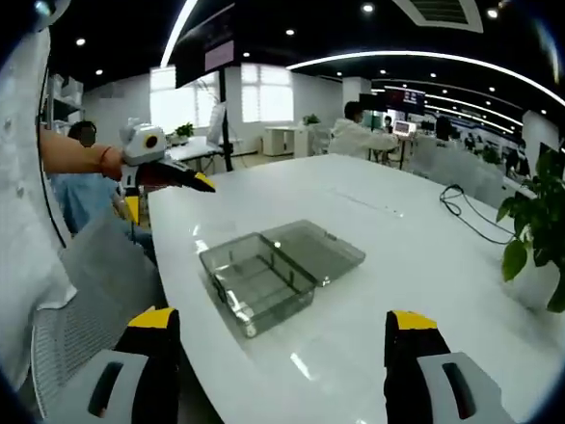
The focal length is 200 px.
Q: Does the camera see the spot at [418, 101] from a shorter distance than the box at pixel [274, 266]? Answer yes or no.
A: No.
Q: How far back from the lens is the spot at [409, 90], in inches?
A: I'd estimate 76.8 inches.
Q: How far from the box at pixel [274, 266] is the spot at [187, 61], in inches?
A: Close to 48.5 inches.
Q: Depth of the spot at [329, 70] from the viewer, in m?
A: 4.987 metres.
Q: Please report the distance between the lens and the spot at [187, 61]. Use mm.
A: Somewhere near 854 millimetres.
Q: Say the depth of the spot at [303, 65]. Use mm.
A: It's 4680 millimetres away.
